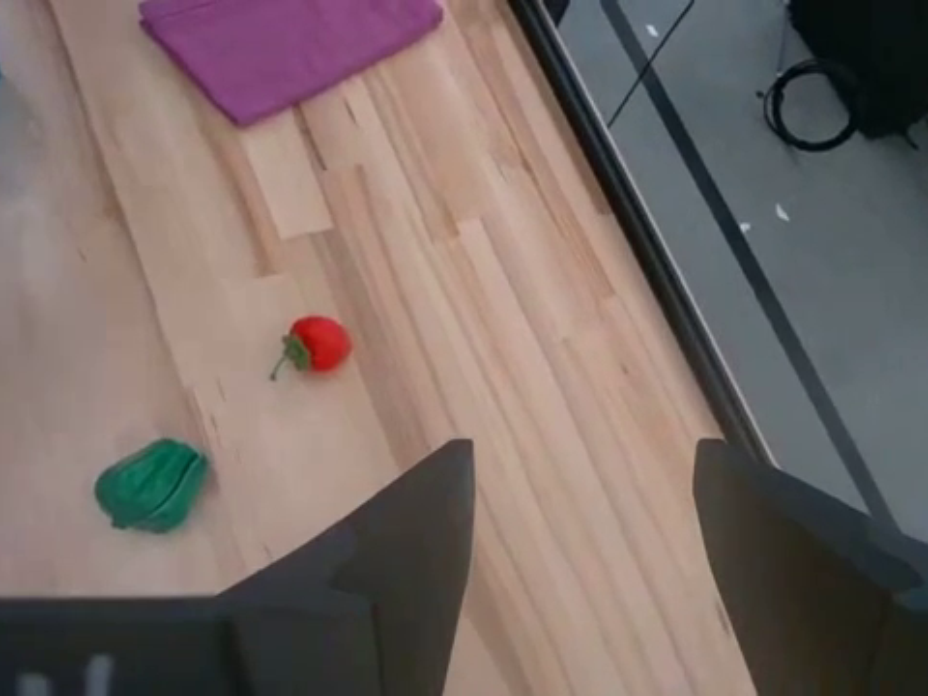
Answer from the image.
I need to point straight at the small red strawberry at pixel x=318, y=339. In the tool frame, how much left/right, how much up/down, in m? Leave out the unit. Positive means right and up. -0.16, -0.09
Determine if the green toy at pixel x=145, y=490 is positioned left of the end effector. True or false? true
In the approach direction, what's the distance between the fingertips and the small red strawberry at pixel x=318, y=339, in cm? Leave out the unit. 30
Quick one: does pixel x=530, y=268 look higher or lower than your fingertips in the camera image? higher
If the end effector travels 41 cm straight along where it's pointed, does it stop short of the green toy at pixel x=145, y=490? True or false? false
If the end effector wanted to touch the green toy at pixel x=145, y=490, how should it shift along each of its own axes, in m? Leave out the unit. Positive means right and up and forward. -0.23, -0.14, 0.21
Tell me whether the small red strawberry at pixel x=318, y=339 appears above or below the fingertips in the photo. above
